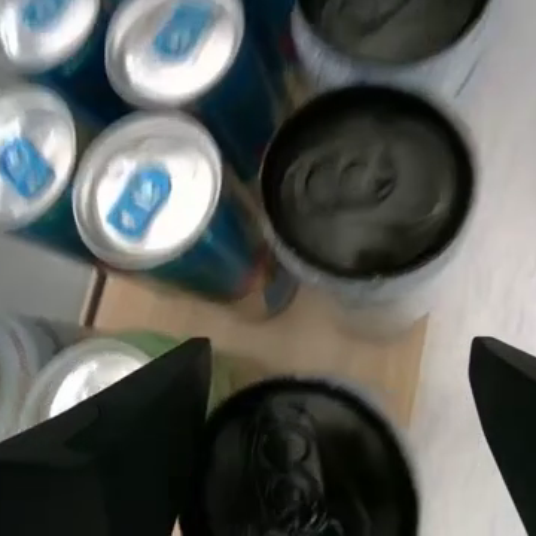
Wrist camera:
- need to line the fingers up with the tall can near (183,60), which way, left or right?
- Horizontally, the tall can near (183,60) is offset from the gripper to the left.
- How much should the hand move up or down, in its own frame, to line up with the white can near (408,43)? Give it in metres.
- The TCP, moving up or down in the tool frame to center on the white can near (408,43), needs to go 0.07 metres up.
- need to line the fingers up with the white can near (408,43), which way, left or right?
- Horizontally, the white can near (408,43) is offset from the gripper to the right.
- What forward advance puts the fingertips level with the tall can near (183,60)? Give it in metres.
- The fingertips would draw level with the tall can near (183,60) after a forward move of 0.08 metres.
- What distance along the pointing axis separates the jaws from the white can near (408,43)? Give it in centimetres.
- Measured along the approach axis, the fingertips are short of the white can near (408,43) by 4 centimetres.
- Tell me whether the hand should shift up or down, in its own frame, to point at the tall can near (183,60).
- To aim directly at the tall can near (183,60), the end effector must shift, in its own frame, up.
